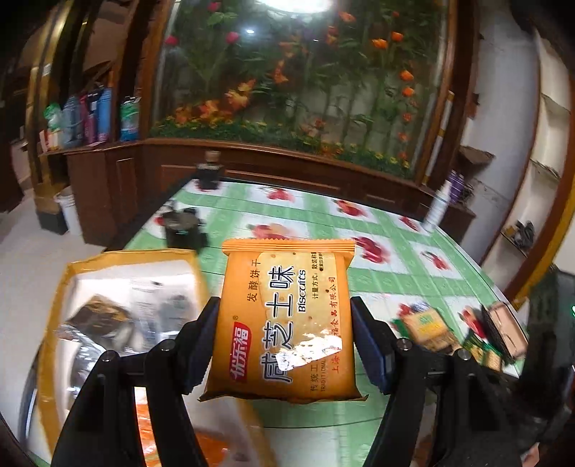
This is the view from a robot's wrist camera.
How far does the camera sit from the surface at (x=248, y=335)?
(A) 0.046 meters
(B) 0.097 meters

B

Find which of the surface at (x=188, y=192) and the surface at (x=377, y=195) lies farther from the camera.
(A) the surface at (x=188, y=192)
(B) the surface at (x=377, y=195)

B

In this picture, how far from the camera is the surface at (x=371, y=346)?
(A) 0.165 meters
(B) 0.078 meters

B

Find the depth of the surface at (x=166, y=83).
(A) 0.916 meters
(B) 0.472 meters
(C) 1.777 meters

A

